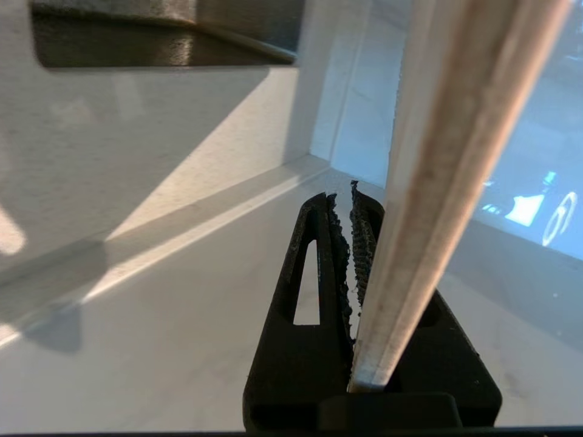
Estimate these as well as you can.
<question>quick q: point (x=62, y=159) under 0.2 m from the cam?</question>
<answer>No</answer>
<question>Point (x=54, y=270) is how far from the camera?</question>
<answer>Roughly 34.8 cm</answer>
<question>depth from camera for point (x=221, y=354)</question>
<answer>Roughly 32.7 cm</answer>
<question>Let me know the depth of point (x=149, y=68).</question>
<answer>Roughly 35.7 cm</answer>
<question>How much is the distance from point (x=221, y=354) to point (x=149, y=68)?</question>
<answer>Roughly 25.8 cm</answer>
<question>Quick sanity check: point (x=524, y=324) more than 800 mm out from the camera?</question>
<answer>No</answer>
